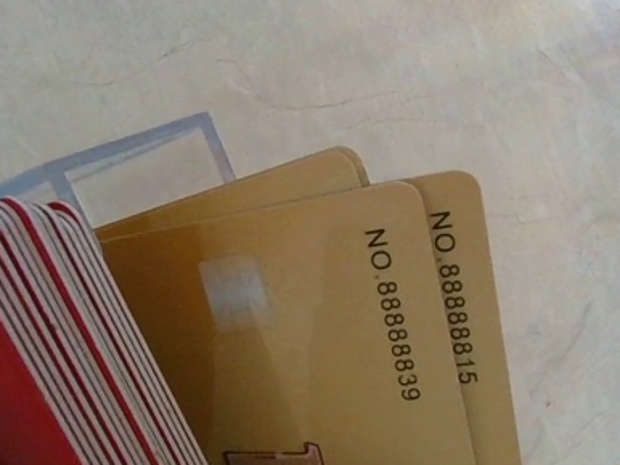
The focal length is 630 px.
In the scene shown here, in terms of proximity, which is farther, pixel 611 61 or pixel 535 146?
pixel 611 61

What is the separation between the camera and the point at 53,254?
0.245 feet

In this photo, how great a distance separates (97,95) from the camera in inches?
7.35

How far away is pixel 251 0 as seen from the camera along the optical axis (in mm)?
228

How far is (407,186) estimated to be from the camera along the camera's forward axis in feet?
0.256

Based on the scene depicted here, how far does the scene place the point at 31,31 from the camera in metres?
0.177

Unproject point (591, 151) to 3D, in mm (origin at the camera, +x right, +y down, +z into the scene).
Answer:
(185, -54, 402)

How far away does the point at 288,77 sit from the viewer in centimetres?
23.5

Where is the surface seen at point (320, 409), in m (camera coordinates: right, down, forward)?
(0.002, 0.025, 0.089)

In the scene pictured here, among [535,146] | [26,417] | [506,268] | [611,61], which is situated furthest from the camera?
[611,61]

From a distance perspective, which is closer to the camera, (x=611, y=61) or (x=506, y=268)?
(x=506, y=268)

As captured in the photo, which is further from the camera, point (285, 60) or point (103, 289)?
point (285, 60)

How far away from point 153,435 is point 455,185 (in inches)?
1.92

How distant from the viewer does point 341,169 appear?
8.4 cm

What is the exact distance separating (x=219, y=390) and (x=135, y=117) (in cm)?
11.9

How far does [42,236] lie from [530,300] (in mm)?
298

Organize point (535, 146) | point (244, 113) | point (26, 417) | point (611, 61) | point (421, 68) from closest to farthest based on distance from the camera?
point (26, 417) → point (244, 113) → point (421, 68) → point (535, 146) → point (611, 61)

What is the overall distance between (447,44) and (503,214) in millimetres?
89

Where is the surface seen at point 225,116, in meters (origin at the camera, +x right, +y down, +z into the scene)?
(-0.027, -0.038, 0.214)

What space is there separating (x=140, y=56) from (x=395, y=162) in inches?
4.48

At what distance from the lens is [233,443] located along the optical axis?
0.097 metres

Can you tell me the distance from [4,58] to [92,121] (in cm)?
2.5

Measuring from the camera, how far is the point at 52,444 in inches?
2.91
